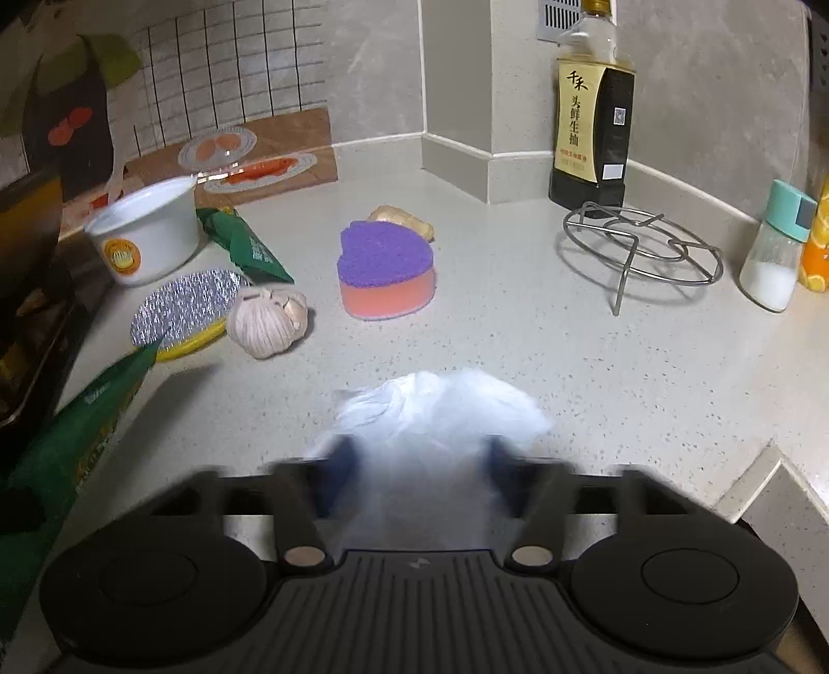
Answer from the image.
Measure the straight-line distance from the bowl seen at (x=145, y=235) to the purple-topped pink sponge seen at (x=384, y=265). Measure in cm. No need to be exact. 25
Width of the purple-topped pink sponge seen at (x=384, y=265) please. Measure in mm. 64
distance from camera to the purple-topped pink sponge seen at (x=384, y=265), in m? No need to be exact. 0.25
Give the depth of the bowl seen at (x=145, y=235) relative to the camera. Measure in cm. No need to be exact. 29
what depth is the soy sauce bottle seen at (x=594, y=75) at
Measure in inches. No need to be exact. 11
